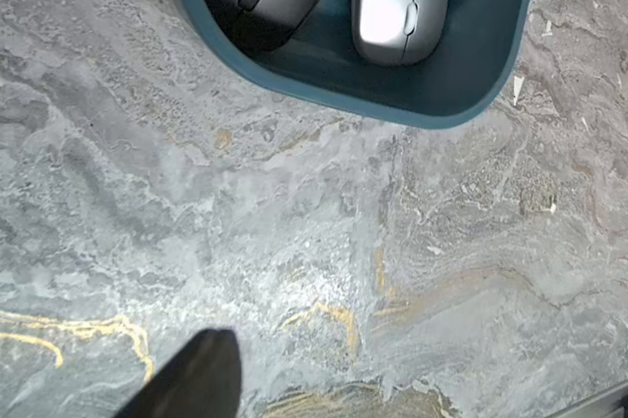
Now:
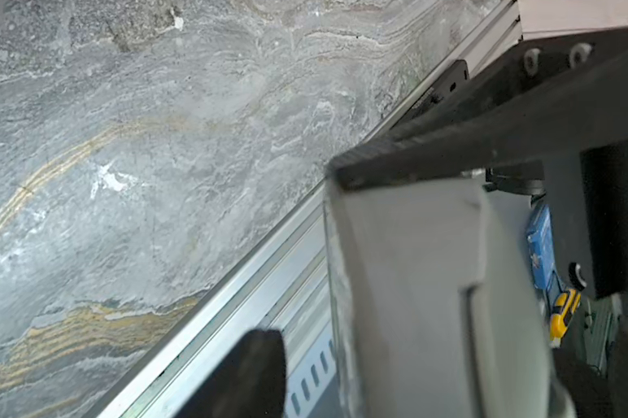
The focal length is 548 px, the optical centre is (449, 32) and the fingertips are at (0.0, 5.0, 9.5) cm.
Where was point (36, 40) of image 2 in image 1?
[488, 184]
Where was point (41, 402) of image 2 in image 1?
out of view
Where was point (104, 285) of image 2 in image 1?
[450, 384]
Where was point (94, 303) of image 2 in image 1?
[441, 394]
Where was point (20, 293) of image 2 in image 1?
[417, 355]
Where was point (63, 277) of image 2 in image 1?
[437, 360]
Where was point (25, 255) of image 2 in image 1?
[430, 329]
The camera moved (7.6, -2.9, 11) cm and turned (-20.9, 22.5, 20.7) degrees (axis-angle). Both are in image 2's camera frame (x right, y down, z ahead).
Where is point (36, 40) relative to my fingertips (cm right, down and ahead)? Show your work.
Match in image 1: (488, 184)
Lens distortion: small
With the camera's turn undone = (488, 184) rotated by (20.9, -22.5, -20.7) degrees = (287, 0)
Parallax in x = 287 - 36 = 251 px
Pixels from centre = 287 - 449 = -162 px
Depth = (focal length * move right - pixels from centre * move ahead) / parallax = (548 * 7.6 - (-162) * 11) / 251 = (4164.8 - (-1782)) / 251 = 5946.8 / 251 = 23.7 cm
Right of the camera = (x - centre x) * depth / focal length = (36 - 449) * 23.7 / 548 = -17.9 cm
Down from the camera = (y - centre y) * depth / focal length = (40 - 32) * 23.7 / 548 = 0.3 cm
From the fingertips = (right, down, depth) - fingertips = (-17.9, 0.3, 23.7) - (0.0, 5.0, 9.5) = (-17.9, -4.7, 14.2) cm
Between the fingers? no
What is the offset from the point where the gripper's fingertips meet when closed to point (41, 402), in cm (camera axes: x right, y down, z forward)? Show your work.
Match in image 1: out of view, so can't triangulate
Depth: about 23.8 cm
Right of the camera: about -17.8 cm
Down from the camera: about 15.1 cm
From the fingertips = (right, down, depth) - fingertips = (-17.8, 15.1, 23.8) - (0.0, 5.0, 9.5) = (-17.8, 10.1, 14.3) cm
Between the fingers? no
